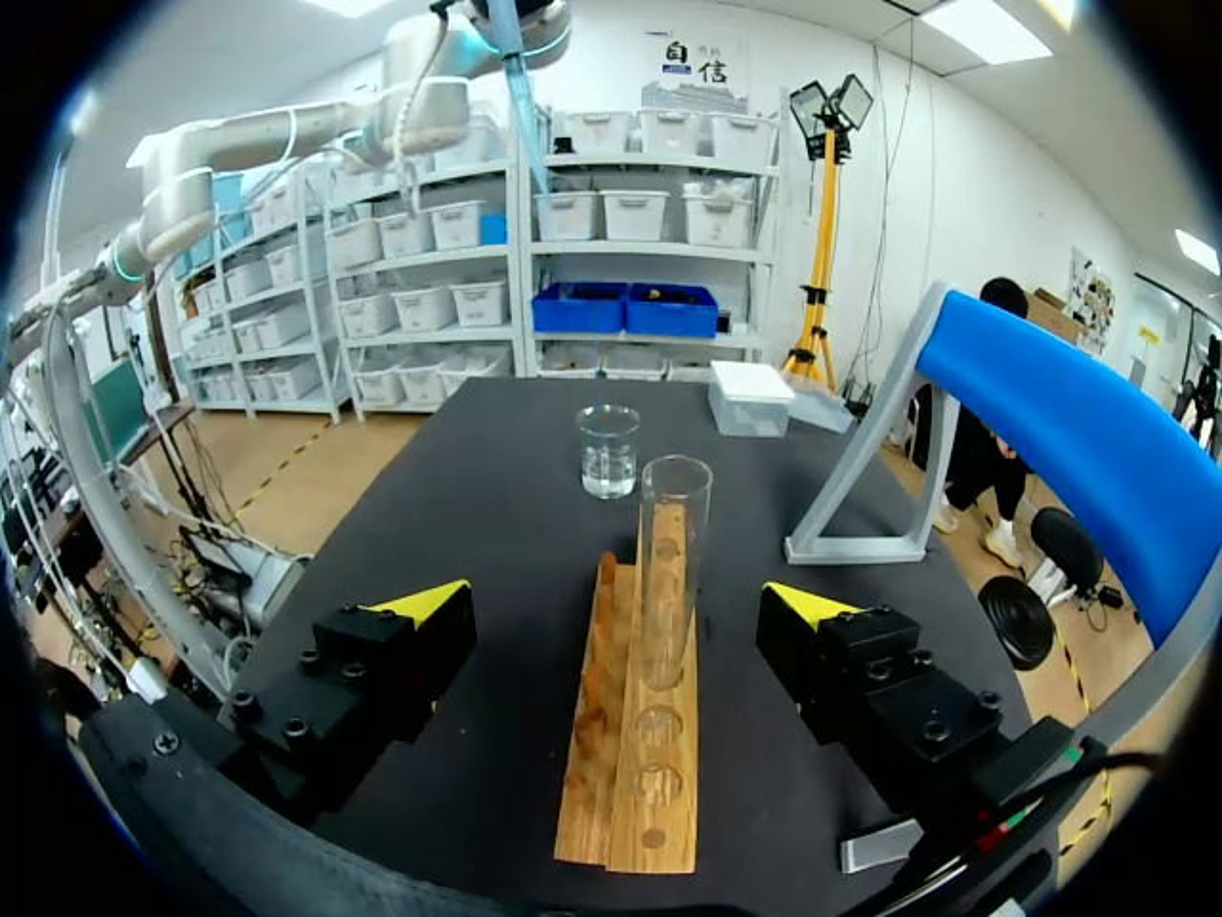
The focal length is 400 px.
estimated width of the test tube at pixel (x=663, y=543):
1.9 cm
camera-to-test tube at pixel (x=663, y=543) distance:
12.2 cm
line length the white box at pixel (x=634, y=211) to the test tube at pixel (x=663, y=543):
176.2 cm
the white box at pixel (x=634, y=211) camera distance:
153.7 cm
